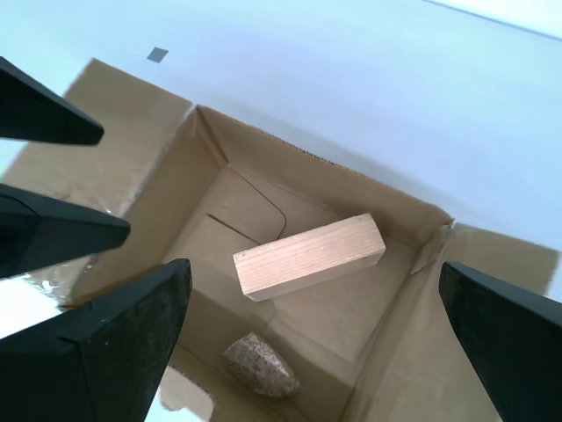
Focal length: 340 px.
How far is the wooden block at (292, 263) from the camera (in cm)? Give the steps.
Actual span ≈ 12.3 cm
Edge pixels: (238, 280), (380, 236)
Span in the image = sqrt((380 - 238)^2 + (280 - 236)^2) = 149 px
Distance = focal length * actual span / span in the image = 340 * 12.3 / 149 = 28.1 cm
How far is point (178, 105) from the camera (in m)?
0.297
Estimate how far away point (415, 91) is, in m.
0.410
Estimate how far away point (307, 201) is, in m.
0.370
